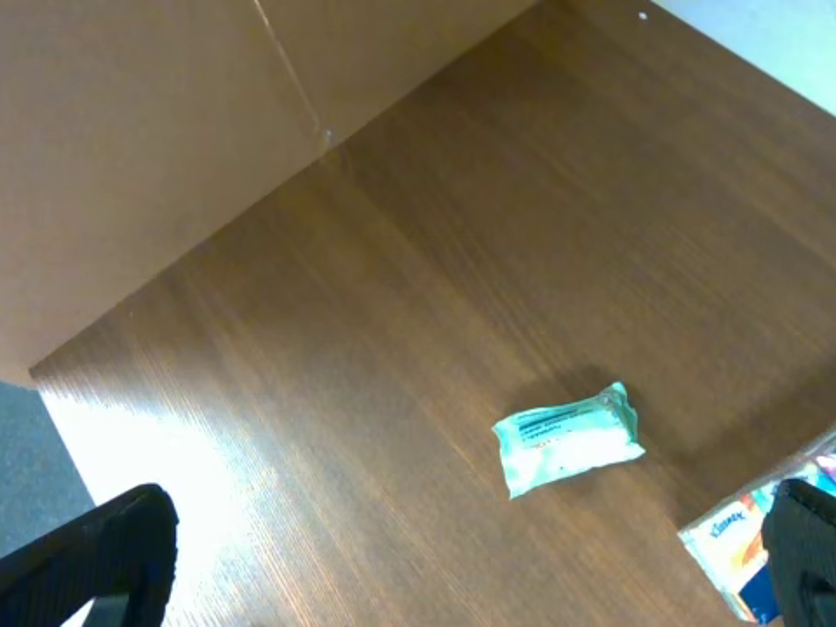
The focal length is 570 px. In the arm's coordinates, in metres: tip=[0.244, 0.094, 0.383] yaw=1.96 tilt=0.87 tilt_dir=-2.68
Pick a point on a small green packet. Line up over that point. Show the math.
Small green packet: pixel (563, 441)
Where the gripper would land: (532, 553)
Offset right in the picture ≈ 0.027 m
Offset up in the picture ≈ 0.083 m
Picture right, in the arm's axes = (cos(yaw), sin(yaw)) = (cos(1.96), sin(1.96)) = (-0.379, 0.925)
Picture up, in the arm's axes = (-sin(yaw), cos(yaw)) = (-0.925, -0.379)
Move = offset right * picture right + offset up * picture up = 0.027 * (-0.379, 0.925) + 0.083 * (-0.925, -0.379) = (-0.087, -0.006) m
Target = tip + move = (0.244, 0.094) + (-0.087, -0.006) = (0.157, 0.088) m
Distance to move = sqrt((-0.087)^2 + (-0.006)^2) = 0.087 m
Lined up before moving (within 0.02 m)? 0.087 >= 0.02, so no
